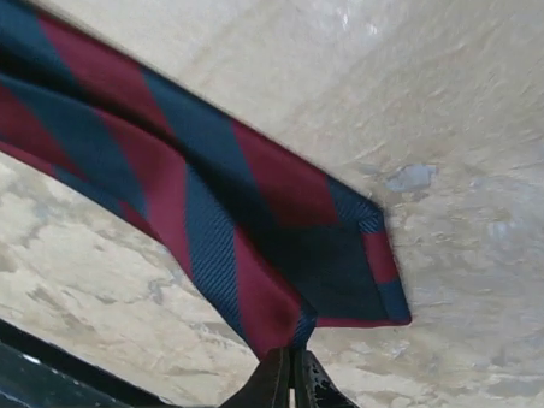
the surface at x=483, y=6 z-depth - 11 cm.
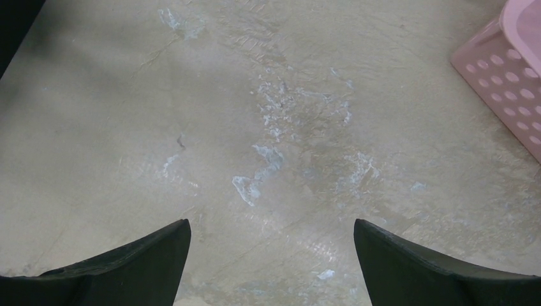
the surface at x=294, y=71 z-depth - 25 cm.
